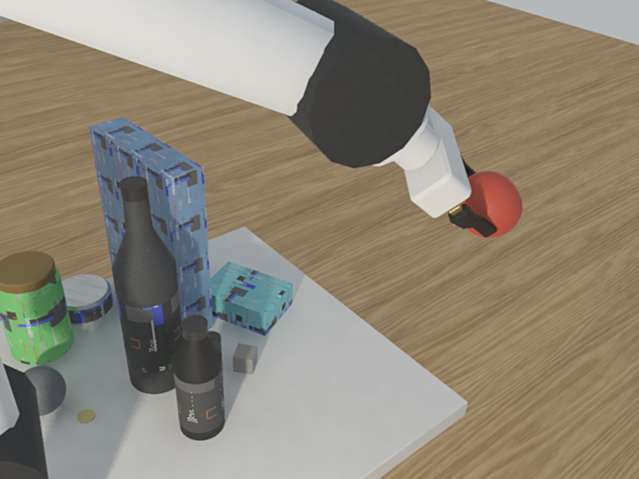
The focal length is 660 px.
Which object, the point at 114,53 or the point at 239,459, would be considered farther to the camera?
the point at 239,459

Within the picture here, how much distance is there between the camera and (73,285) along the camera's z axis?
39.16 inches

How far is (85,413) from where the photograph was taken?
2.747ft

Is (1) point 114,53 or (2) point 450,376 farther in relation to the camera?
(2) point 450,376

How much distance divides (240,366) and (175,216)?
22.9 centimetres

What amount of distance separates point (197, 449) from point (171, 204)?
0.303 m

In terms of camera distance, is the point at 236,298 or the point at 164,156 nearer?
the point at 164,156

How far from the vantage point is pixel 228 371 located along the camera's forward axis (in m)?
0.911

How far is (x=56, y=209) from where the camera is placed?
8.280 feet

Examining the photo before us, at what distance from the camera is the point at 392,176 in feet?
9.402

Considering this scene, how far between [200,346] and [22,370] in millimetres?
315

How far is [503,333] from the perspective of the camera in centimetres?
205.8

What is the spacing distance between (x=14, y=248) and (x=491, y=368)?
165.7cm

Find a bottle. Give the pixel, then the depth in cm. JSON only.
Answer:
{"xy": [199, 381], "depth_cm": 75.4}

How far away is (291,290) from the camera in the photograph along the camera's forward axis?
1.019 m

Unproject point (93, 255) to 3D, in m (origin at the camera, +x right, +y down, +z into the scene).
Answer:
(-0.791, 0.057, 2.291)

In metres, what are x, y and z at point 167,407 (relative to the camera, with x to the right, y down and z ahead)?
(-0.198, 0.219, 0.854)

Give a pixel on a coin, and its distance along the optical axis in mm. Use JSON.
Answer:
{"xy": [85, 416], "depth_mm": 833}

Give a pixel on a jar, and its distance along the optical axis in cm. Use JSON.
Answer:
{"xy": [34, 308], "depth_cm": 84.6}

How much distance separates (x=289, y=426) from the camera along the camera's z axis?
837 millimetres
